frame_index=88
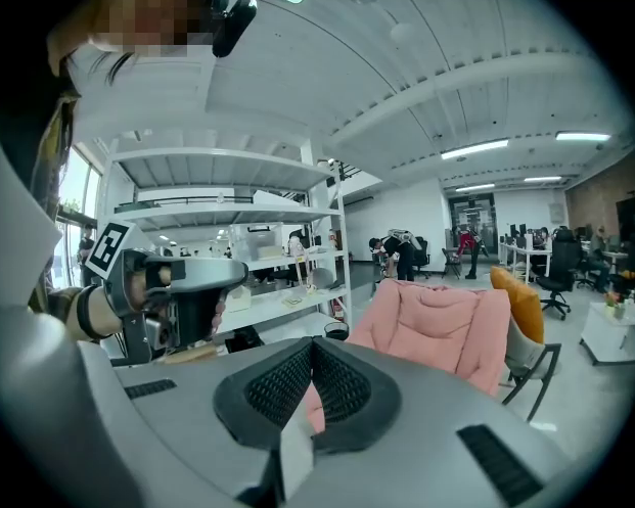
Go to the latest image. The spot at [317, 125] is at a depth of 199 centimeters.
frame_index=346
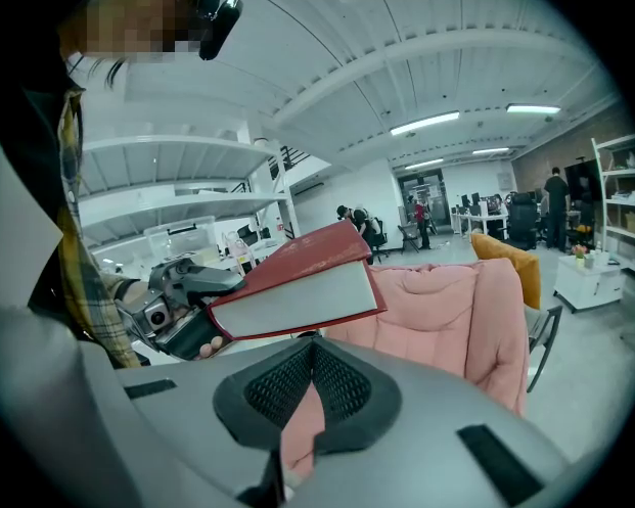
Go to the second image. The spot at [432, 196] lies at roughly 448 centimeters from the camera.
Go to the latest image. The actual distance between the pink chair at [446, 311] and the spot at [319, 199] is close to 525 centimeters.
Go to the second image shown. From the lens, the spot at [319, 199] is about 522 centimeters away.
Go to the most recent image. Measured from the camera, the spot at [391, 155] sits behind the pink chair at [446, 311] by 361 centimeters.
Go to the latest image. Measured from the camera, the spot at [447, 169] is 400 centimeters away.
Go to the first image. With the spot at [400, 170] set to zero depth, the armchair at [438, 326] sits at -284 centimeters.
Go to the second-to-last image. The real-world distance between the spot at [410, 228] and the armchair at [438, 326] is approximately 458 centimeters.
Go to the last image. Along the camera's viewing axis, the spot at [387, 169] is 400 centimeters out.
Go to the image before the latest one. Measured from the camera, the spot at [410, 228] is 434 centimeters away.
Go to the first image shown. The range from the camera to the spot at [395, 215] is 464 centimeters.
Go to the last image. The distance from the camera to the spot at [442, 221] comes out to 448 centimeters.
